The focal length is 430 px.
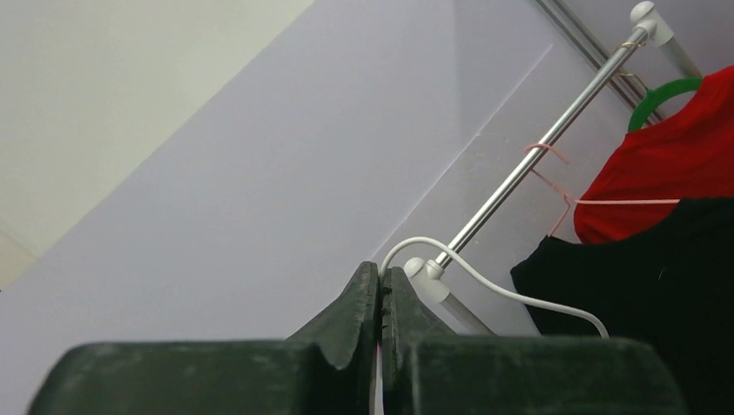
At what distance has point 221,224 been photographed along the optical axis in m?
0.645

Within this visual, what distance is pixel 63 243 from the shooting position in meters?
0.591

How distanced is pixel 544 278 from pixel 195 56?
697 mm

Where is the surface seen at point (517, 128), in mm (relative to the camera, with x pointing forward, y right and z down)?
(780, 279, -146)

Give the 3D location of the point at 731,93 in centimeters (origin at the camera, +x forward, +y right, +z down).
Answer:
(55.2, 49.1, -15.4)

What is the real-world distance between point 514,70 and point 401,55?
222 millimetres

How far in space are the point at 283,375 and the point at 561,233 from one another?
794mm

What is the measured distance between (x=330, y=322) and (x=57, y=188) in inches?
29.11

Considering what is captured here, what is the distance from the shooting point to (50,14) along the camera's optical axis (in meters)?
0.707

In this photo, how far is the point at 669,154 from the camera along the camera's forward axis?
60.7cm

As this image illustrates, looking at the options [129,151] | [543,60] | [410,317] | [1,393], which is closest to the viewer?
[410,317]

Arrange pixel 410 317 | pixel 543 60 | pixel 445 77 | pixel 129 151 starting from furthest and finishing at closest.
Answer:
1. pixel 543 60
2. pixel 445 77
3. pixel 129 151
4. pixel 410 317

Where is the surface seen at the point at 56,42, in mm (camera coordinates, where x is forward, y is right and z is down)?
(702, -494, -262)

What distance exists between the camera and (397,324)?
0.089m

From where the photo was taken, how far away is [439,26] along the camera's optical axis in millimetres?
769

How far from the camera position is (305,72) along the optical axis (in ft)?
2.312

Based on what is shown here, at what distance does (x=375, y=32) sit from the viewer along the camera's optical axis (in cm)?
74.0

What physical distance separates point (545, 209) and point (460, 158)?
19.0cm

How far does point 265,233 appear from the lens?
65.7 centimetres

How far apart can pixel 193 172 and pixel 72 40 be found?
0.313 meters

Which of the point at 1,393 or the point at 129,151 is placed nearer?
the point at 1,393

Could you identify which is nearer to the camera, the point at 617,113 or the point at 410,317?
the point at 410,317

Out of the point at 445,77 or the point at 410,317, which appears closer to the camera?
the point at 410,317
